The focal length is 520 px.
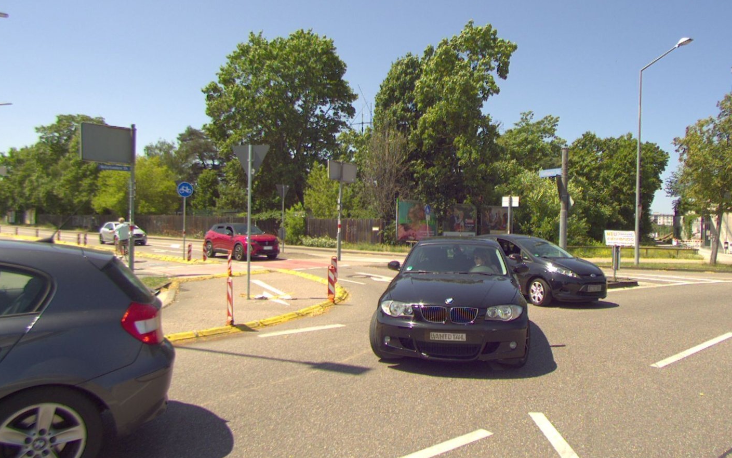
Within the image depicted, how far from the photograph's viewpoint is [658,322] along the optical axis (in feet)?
27.4

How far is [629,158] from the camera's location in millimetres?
73031

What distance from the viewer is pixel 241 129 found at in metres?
46.3

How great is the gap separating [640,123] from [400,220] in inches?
614

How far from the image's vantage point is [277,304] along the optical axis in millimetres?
10325

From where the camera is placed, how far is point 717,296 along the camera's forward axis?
11988 mm

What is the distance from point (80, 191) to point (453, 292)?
6644 centimetres

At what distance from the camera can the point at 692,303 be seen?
10692 mm

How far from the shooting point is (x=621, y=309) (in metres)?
9.80

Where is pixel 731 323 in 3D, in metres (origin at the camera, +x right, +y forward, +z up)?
(6.06, 8.22, -1.50)

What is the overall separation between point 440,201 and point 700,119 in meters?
15.9

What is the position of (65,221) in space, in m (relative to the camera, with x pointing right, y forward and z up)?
(-40.43, 72.15, 0.95)

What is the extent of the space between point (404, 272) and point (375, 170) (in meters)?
29.6

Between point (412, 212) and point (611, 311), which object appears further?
point (412, 212)

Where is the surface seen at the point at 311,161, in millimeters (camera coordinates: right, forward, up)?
(-5197, 49981, 6268)

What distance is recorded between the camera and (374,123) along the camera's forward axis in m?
39.8

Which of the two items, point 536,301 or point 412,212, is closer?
point 536,301

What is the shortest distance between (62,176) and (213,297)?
60.0 meters

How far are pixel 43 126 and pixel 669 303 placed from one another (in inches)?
3142

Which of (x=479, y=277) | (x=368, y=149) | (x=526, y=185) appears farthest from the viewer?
(x=526, y=185)

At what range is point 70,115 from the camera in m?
72.7

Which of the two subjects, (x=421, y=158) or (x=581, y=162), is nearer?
(x=421, y=158)

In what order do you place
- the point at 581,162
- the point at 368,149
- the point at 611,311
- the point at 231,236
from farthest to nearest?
the point at 581,162, the point at 368,149, the point at 231,236, the point at 611,311
